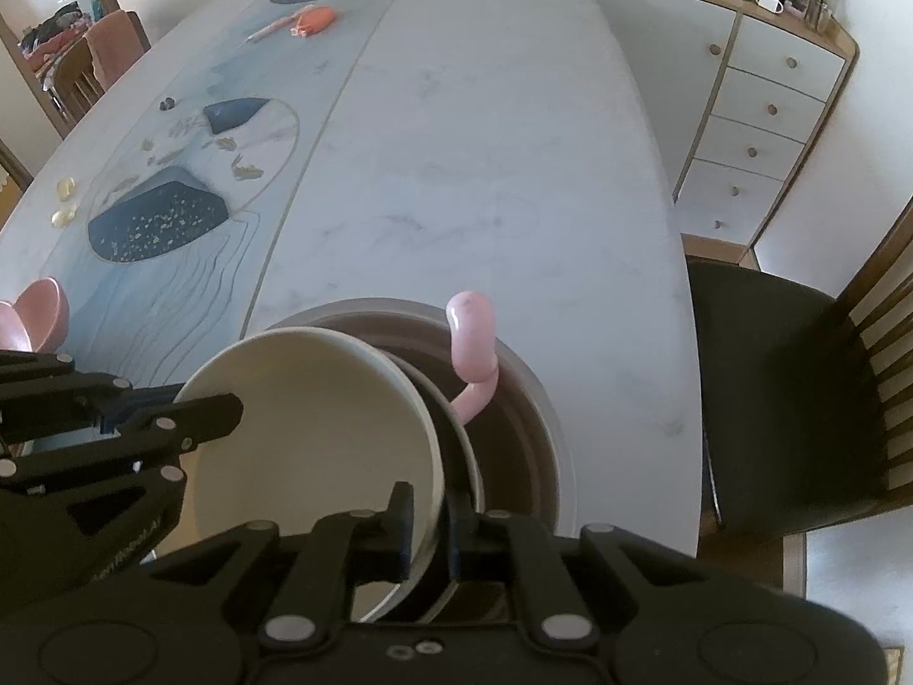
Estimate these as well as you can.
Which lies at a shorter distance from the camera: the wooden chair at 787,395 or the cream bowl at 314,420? The closer one is the cream bowl.
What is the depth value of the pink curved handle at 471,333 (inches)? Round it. Around 7 in.
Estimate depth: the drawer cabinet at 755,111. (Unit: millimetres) I'd say 710 mm.
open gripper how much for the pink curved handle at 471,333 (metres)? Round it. Roughly 0.02 m.
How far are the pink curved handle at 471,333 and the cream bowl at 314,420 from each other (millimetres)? Best guess: 66 mm.
